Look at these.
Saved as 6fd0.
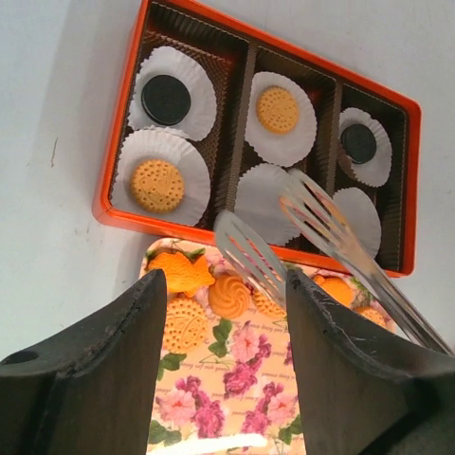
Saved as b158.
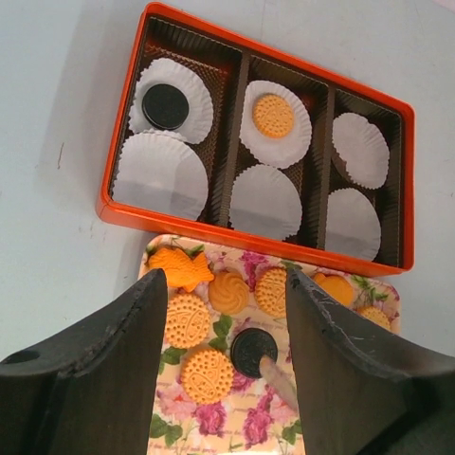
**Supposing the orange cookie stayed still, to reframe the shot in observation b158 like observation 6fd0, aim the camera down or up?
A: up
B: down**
B

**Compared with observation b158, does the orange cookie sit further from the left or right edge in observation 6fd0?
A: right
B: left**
B

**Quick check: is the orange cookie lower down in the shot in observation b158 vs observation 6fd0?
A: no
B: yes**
B

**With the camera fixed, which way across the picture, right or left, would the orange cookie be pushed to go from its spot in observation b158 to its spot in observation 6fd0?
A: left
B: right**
B

